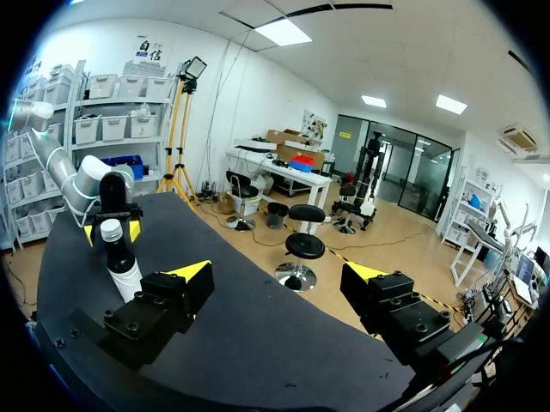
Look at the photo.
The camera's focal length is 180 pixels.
What's the depth to the spot at pixel (326, 318)? In meters, please.
Answer:
Around 0.32 meters.
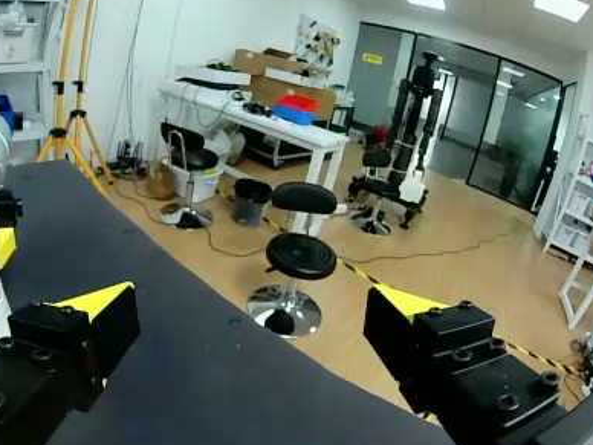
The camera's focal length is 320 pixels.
What's the depth to the spot at pixel (202, 156)? In meters, please.
Answer:
Around 1.85 meters.
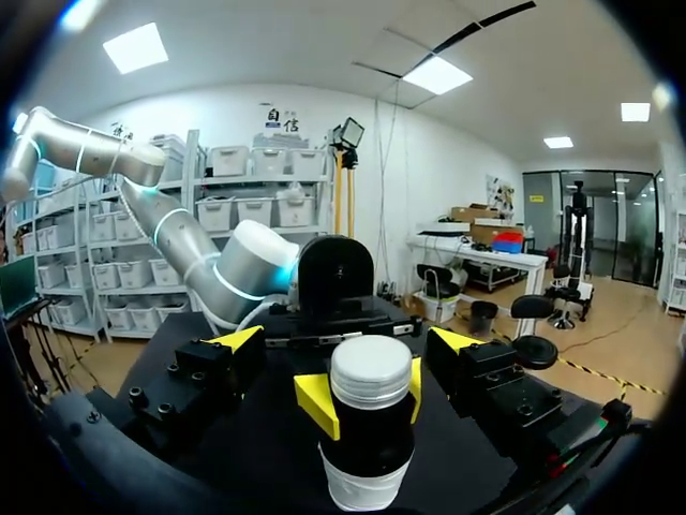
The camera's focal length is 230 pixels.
What's the depth to the spot at pixel (235, 254)? In meters, please.
Answer:
Around 0.28 meters.
